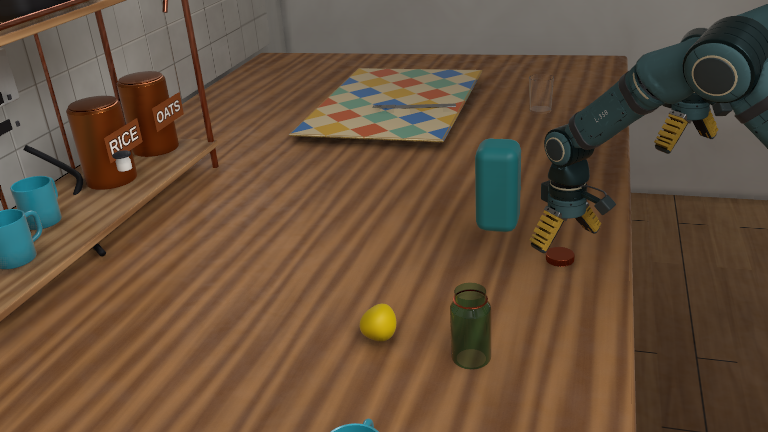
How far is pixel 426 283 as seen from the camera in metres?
1.492

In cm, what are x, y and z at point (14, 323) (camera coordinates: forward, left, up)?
(146.4, 73.4, -21.4)

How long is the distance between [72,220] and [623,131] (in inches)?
59.25

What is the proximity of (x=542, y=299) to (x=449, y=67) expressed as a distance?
1.611 meters

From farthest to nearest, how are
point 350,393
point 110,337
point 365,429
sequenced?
point 110,337
point 350,393
point 365,429

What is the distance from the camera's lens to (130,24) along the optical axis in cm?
245.0

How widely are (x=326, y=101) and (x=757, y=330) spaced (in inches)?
68.61

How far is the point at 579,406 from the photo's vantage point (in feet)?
3.770

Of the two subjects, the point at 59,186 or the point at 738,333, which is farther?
the point at 738,333

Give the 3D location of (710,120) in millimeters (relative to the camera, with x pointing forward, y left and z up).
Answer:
(1487, -659, 193)

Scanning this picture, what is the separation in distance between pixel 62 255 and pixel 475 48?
2.496m

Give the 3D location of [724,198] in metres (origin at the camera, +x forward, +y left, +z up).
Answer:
(3.576, -1.652, 0.085)

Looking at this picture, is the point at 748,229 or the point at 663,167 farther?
the point at 663,167

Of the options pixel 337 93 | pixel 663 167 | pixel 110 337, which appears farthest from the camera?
pixel 663 167

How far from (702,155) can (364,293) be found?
8.556ft

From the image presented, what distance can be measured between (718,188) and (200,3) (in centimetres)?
253.4

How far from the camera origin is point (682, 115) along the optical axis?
144.4cm

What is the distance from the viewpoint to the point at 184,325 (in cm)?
141.8

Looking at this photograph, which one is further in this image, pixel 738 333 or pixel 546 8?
pixel 546 8

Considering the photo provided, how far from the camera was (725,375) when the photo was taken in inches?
96.64

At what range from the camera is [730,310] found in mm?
2772

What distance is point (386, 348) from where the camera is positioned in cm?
131.2

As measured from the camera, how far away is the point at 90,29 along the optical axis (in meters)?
2.262
